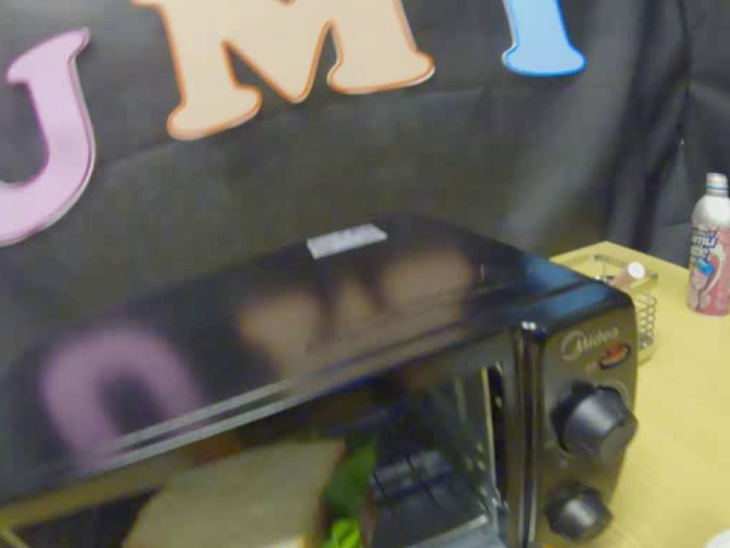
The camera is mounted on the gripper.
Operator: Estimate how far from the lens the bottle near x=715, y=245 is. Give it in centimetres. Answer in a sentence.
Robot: It's about 42.7 centimeters away.
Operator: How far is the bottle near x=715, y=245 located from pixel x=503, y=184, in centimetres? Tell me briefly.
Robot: Looks like 34.2 centimeters.
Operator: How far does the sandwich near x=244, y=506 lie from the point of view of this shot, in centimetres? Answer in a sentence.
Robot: It's 19.4 centimeters away.
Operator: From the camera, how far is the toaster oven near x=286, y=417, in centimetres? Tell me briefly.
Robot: Roughly 13.1 centimeters.
